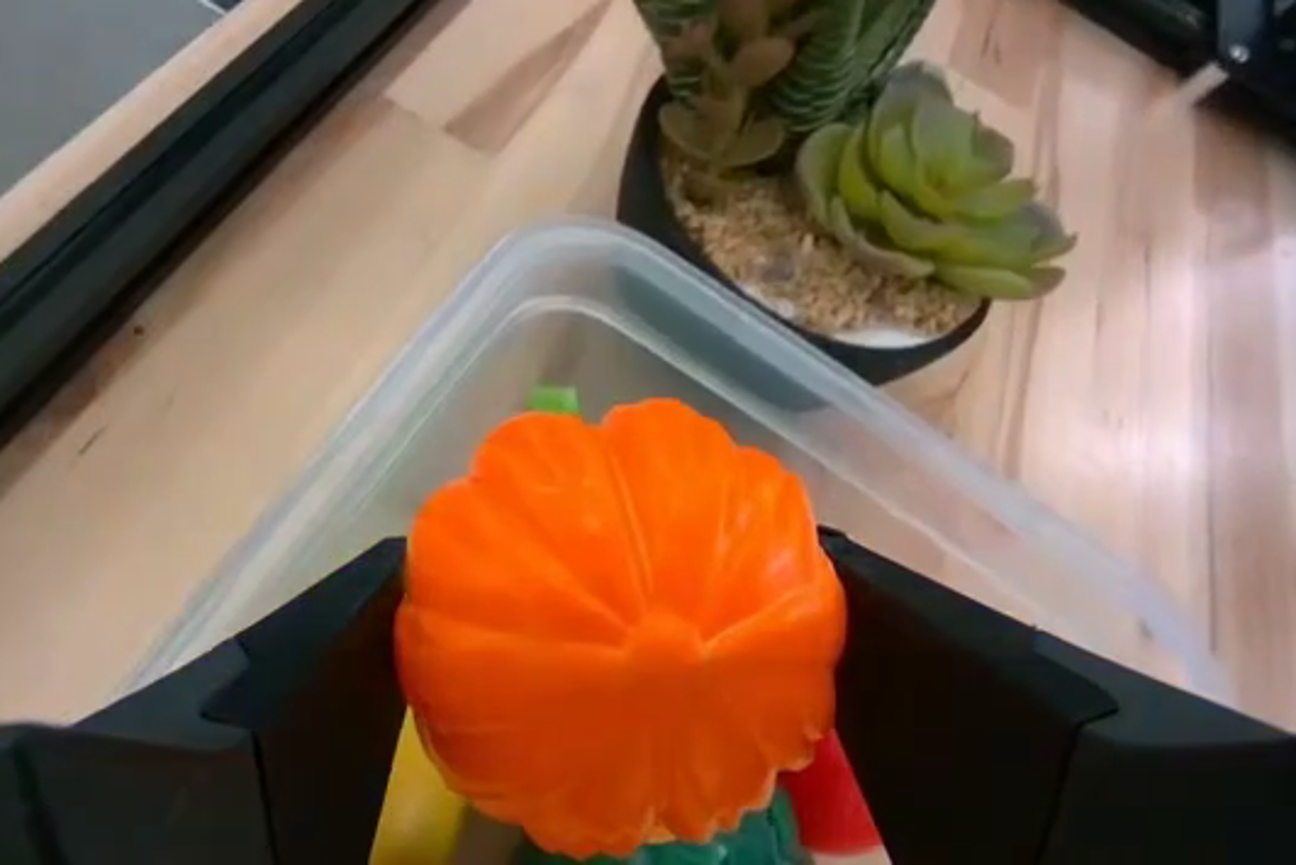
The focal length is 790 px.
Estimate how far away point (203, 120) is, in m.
0.20
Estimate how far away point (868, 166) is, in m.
0.18
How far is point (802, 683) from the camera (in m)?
0.08
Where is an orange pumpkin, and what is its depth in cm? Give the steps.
Pixel: (615, 615)
Endpoints: (397, 655), (844, 603)
Size in the image = sqrt((844 - 397)^2 + (655 - 603)^2) = 450 px
True size ≈ 4.8 cm
Distance = focal length * true size / size in the image = 790 * 4.8 / 450 = 8.4 cm
